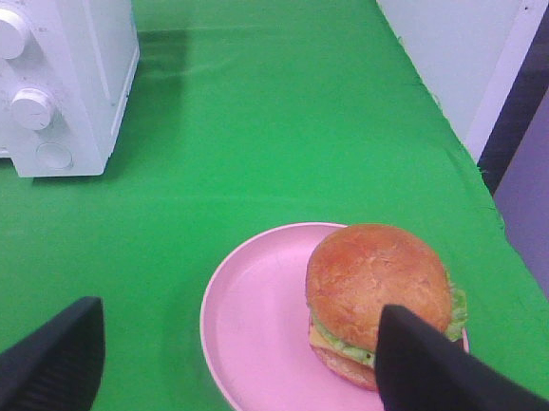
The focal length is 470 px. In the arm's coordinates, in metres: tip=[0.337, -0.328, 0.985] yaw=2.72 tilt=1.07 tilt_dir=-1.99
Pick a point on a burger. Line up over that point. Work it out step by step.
Burger: pixel (373, 284)
Spot straight below the gripper: below the picture
Gap right in the picture ~ 0.090 m
Gap up in the picture ~ 0.115 m
Picture right, in the arm's axes = (cos(yaw), sin(yaw)) = (cos(2.72), sin(2.72)) = (-0.912, 0.409)
Picture up, in the arm's axes = (-sin(yaw), cos(yaw)) = (-0.409, -0.912)
Move = gap right * picture right + gap up * picture up = 0.090 * (-0.912, 0.409) + 0.115 * (-0.409, -0.912) = (-0.129, -0.068) m
Goal = tip + move = (0.337, -0.328) + (-0.129, -0.068) = (0.208, -0.396) m
Length of the move = sqrt((-0.129)**2 + (-0.068)**2) = 0.146 m
Already lined up (within 0.02 m)? 0.146 >= 0.02, so no
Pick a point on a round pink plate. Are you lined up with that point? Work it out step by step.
Round pink plate: pixel (254, 331)
Spot straight below the gripper: below the picture
Gap right in the picture ~ 0.012 m
Gap up in the picture ~ 0.124 m
Picture right, in the arm's axes = (cos(yaw), sin(yaw)) = (cos(2.72), sin(2.72)) = (-0.912, 0.409)
Picture up, in the arm's axes = (-sin(yaw), cos(yaw)) = (-0.409, -0.912)
Move = gap right * picture right + gap up * picture up = 0.012 * (-0.912, 0.409) + 0.124 * (-0.409, -0.912) = (-0.062, -0.108) m
Goal = tip + move = (0.337, -0.328) + (-0.062, -0.108) = (0.275, -0.436) m
Length of the move = sqrt((-0.062)**2 + (-0.108)**2) = 0.125 m
Lined up (within 0.02 m)? 0.125 >= 0.02, so no
